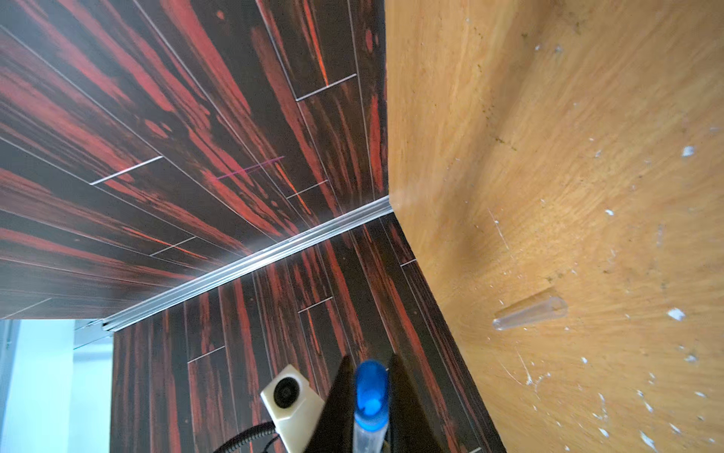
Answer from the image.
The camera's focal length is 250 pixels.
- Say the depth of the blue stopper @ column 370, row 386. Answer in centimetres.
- It's roughly 8.1 cm from the lens.
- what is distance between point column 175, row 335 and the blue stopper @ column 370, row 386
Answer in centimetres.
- About 95.7 cm apart.
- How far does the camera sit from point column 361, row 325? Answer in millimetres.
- Point column 361, row 325 sits about 735 mm away.
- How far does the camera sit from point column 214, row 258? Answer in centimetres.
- It's roughly 72.9 cm from the lens.
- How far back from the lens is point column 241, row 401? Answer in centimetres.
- 69.4 cm from the camera.
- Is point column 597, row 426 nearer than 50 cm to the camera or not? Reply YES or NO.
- YES
